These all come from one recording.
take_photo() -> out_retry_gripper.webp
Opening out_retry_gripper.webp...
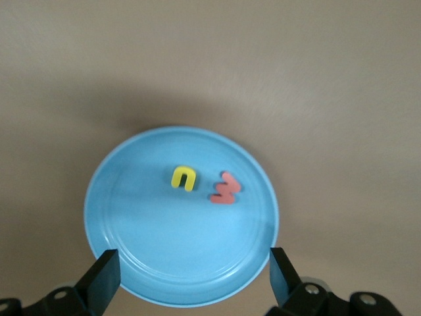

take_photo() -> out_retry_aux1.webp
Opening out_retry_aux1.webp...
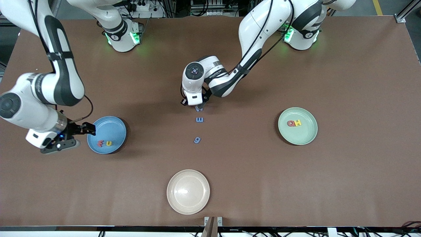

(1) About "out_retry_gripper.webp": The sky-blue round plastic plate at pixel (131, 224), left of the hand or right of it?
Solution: Left
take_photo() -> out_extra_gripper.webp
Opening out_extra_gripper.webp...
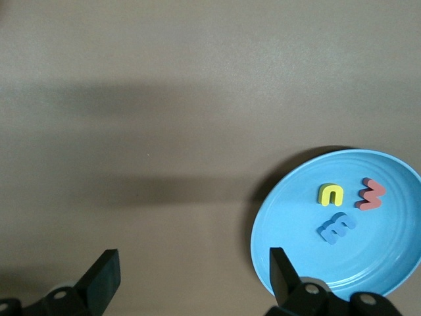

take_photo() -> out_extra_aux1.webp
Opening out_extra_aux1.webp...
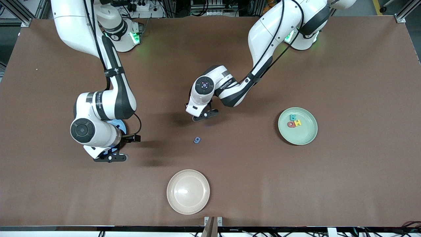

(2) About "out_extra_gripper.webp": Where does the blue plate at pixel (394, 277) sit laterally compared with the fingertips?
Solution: 8.8 inches to the right
